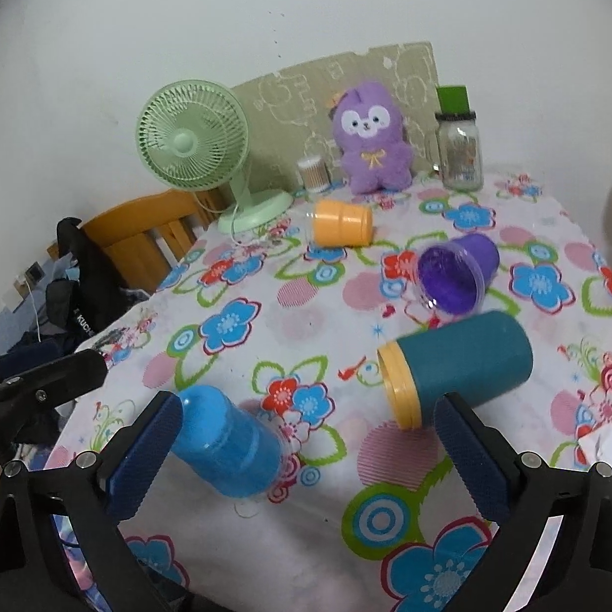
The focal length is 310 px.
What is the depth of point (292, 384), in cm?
27.1
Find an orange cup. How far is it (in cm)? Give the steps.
Pixel: (342, 223)
Opposite edges: (312, 223), (373, 223)
Size in pixels = 373 - 312 = 61 px
True size ≈ 8.0 cm
Depth = focal length * true size / size in pixels = 310 * 8.0 / 61 = 40.7 cm
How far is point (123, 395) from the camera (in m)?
0.327
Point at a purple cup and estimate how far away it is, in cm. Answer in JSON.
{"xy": [455, 274], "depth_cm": 29.4}
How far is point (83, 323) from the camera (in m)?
0.796
